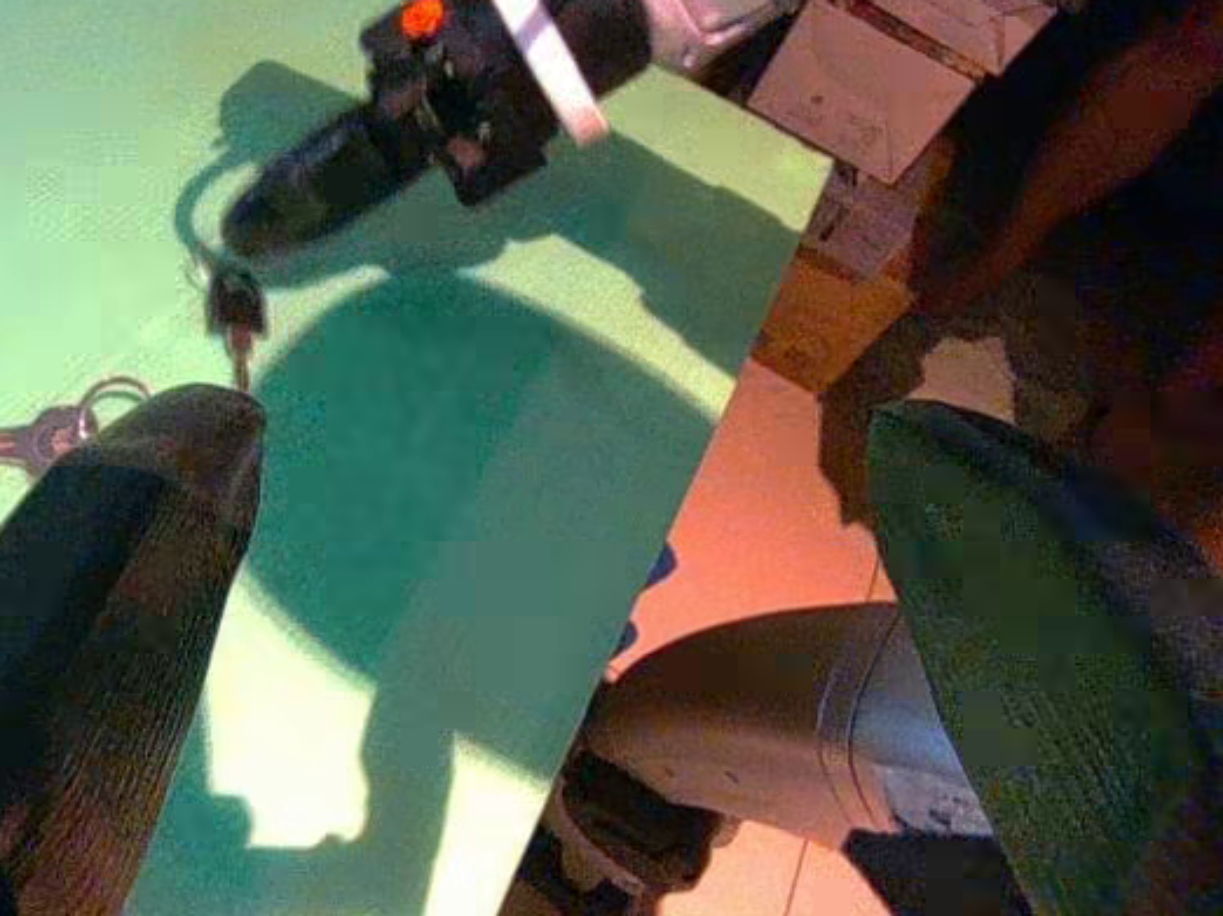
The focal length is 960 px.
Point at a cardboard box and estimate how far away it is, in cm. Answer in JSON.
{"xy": [846, 85], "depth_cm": 88.2}
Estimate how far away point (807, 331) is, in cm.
103.8
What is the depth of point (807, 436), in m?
1.05
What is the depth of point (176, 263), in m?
0.30
